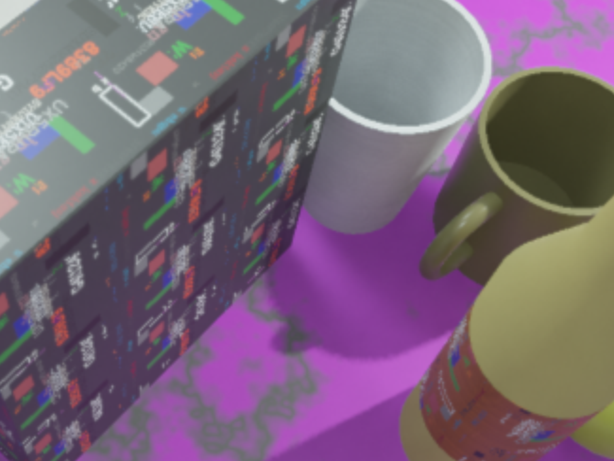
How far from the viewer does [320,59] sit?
0.355 m

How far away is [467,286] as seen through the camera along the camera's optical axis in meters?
0.507

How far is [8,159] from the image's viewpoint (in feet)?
0.899

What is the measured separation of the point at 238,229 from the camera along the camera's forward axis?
0.409 metres

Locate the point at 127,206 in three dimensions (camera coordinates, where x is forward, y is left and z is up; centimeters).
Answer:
(29.7, 5.4, 0.7)

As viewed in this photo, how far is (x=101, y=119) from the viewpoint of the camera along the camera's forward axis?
0.284 metres

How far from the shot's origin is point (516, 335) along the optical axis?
1.094 ft

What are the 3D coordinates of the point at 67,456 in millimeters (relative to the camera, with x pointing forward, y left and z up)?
(418, 103, -97)

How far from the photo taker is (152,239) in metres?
0.332

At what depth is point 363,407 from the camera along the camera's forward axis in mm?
468

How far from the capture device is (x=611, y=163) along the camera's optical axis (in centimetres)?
49.4
